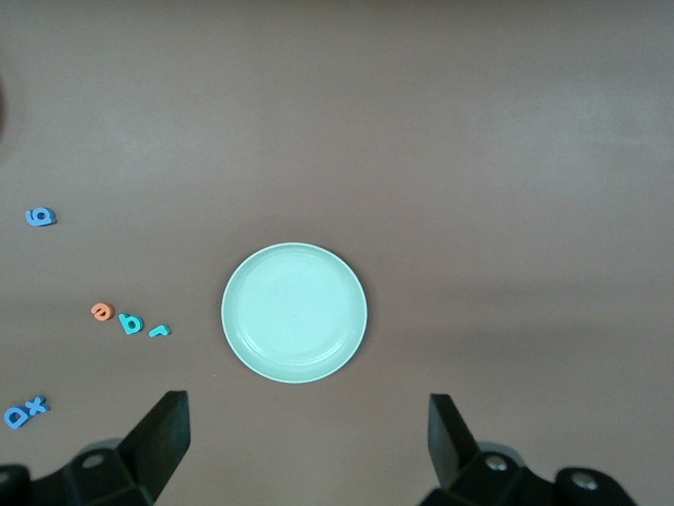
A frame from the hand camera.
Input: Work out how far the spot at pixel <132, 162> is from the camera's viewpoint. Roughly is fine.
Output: 550 millimeters
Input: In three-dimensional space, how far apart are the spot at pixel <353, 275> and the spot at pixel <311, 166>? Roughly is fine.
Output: 159 millimeters
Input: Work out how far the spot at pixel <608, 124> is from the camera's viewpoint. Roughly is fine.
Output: 547 millimeters
